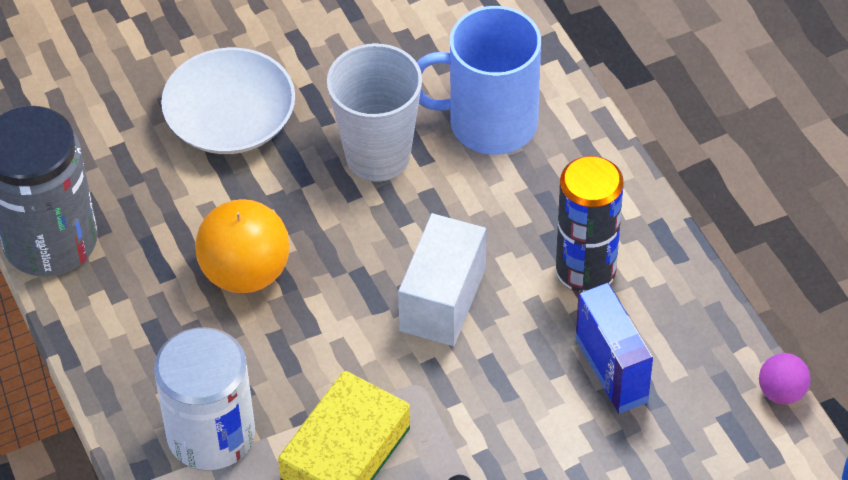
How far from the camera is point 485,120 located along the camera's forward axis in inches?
86.57

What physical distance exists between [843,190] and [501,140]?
1.24m

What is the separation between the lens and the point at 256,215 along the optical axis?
210.9cm

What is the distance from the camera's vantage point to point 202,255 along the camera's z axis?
2.11m

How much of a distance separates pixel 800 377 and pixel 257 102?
571 millimetres

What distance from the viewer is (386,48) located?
85.57 inches

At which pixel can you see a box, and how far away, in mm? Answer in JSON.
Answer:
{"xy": [442, 279], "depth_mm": 2081}

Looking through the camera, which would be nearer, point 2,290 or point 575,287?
point 575,287

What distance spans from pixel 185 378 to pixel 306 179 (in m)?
0.32

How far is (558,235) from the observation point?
2.11 m

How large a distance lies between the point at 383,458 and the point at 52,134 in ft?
1.28

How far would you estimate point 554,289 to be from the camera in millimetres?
2148

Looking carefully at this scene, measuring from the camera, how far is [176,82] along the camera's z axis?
2.26m

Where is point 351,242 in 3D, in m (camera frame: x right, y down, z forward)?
(-0.064, 0.002, 2.181)

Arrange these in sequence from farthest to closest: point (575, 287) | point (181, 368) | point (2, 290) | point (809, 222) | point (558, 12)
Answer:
point (558, 12)
point (809, 222)
point (2, 290)
point (575, 287)
point (181, 368)

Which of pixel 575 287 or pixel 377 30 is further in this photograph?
pixel 377 30

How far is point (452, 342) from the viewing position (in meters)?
2.11

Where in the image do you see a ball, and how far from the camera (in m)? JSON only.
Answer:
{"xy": [784, 378], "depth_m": 2.044}

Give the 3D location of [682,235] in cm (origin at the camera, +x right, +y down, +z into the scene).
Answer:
(22.9, -0.4, 218.1)
